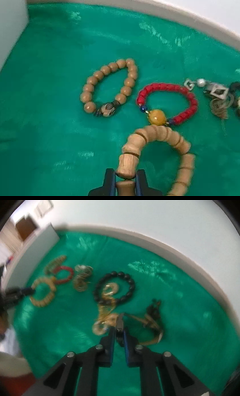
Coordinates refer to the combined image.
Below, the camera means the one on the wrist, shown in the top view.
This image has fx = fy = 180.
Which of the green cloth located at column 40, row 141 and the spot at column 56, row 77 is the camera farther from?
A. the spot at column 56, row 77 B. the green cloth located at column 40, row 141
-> A.
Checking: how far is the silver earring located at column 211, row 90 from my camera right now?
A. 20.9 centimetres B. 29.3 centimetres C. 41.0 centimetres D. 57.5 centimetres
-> A.
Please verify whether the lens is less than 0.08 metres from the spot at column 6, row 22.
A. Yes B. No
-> B.
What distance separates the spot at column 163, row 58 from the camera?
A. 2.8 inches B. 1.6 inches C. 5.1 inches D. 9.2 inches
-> D.
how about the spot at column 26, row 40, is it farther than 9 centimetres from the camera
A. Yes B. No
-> A.
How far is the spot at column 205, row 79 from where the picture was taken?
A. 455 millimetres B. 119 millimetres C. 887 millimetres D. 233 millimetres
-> D.
